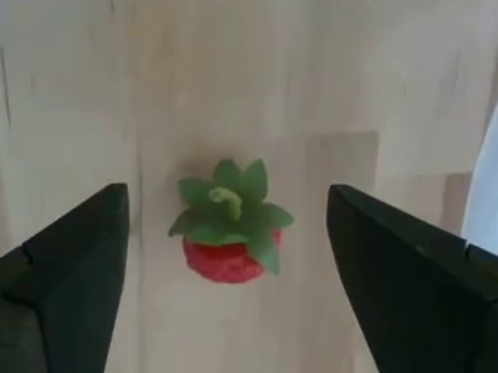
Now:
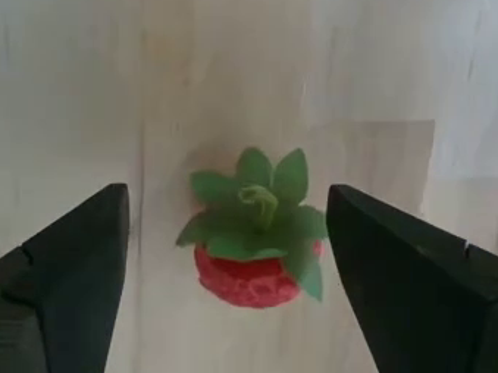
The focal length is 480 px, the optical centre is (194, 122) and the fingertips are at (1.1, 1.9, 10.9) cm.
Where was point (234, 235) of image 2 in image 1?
[211, 226]
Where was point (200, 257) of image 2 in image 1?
[186, 244]
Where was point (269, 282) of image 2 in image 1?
[238, 262]
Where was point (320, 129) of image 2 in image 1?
[284, 140]
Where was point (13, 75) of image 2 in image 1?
[38, 107]
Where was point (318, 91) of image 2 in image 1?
[279, 110]
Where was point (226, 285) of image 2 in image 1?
[207, 265]
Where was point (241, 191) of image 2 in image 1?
[210, 192]
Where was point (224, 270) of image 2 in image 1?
[204, 254]
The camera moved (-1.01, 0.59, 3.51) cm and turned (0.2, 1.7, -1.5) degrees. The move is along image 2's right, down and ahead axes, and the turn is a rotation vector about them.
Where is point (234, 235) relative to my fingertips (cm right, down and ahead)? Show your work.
In image 1: (211, 226)
Lens distortion: small
Corrected for the turn = (211, 226) rotated by (-0.2, -1.7, 1.5) degrees = (194, 228)
Parallax in x = 194 − 234 = -40 px
Pixels from centre = 194 − 194 = 0 px
Depth = (focal length × move right − pixels from centre × move ahead) / parallax = (480 × (-1.01) − 0 × 3.51) / (-40) = (-484.8 − 0) / (-40) = -484.8 / (-40) = 12.1 cm
Right of the camera = (x − centre x) × depth / focal length = (234 − 194) × 12.1 / 480 = 1.0 cm
Down from the camera = (y − centre y) × depth / focal length = (235 − 122) × 12.1 / 480 = 2.8 cm
Offset = (right, down, depth) − fingertips = (1.0, 2.8, 12.1) − (1.1, 1.9, 10.9) = (-0.1, 0.9, 1.2) cm
Between the fingers? maybe
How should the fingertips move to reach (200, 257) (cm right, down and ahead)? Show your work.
In image 1: (186, 244)
Lens distortion: small
Corrected for the turn = (186, 244) rotated by (-0.2, -1.7, 1.5) degrees = (169, 245)
Parallax in x = 169 − 200 = -31 px
Pixels from centre = 169 − 194 = -25 px
Depth = (focal length × move right − pixels from centre × move ahead) / parallax = (480 × (-1.01) − (-25) × 3.51) / (-31) = (-484.8 − (-87.75)) / (-31) = -397.05 / (-31) = 12.8 cm
Right of the camera = (x − centre x) × depth / focal length = (200 − 194) × 12.8 / 480 = 0.2 cm
Down from the camera = (y − centre y) × depth / focal length = (257 − 122) × 12.8 / 480 = 3.6 cm
Offset = (right, down, depth) − fingertips = (0.2, 3.6, 12.8) − (1.1, 1.9, 10.9) = (-0.9, 1.7, 1.9) cm
Between the fingers? no
